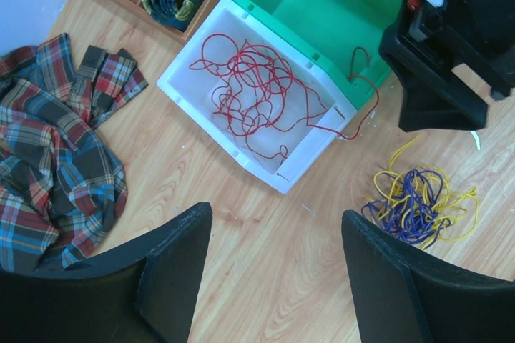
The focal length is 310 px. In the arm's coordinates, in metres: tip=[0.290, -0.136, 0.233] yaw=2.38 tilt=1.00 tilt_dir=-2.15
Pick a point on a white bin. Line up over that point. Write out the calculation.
White bin: at (183, 89)
Spot straight below the gripper: (328, 210)
Gap right in the image ≈ -0.155 m
Gap up in the image ≈ 0.131 m
Image right, in the arm's axes = (cos(yaw), sin(yaw)) = (cos(2.38), sin(2.38)) = (-0.724, 0.690)
Image up, in the arm's axes = (-sin(yaw), cos(yaw)) = (-0.690, -0.724)
Move = gap right × image right + gap up × image up = -0.155 × (-0.724, 0.690) + 0.131 × (-0.690, -0.724) = (0.022, -0.202) m
New position = tip + move = (0.290, -0.136) + (0.022, -0.202) = (0.312, -0.338) m
Length of the move = √(0.022² + (-0.202)²) = 0.203 m
Already lined up (within 0.02 m)? 0.203 ≥ 0.02, so no
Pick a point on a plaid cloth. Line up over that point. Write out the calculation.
Plaid cloth: at (33, 164)
Spot straight below the gripper: (328, 210)
Gap right in the image ≈ -0.402 m
Gap up in the image ≈ 0.052 m
Image right, in the arm's axes = (cos(yaw), sin(yaw)) = (cos(2.38), sin(2.38)) = (-0.724, 0.690)
Image up, in the arm's axes = (-sin(yaw), cos(yaw)) = (-0.690, -0.724)
Move = gap right × image right + gap up × image up = -0.402 × (-0.724, 0.690) + 0.052 × (-0.690, -0.724) = (0.255, -0.315) m
New position = tip + move = (0.290, -0.136) + (0.255, -0.315) = (0.545, -0.451) m
Length of the move = √(0.255² + (-0.315)²) = 0.405 m
Already lined up (within 0.02 m)? 0.405 ≥ 0.02, so no
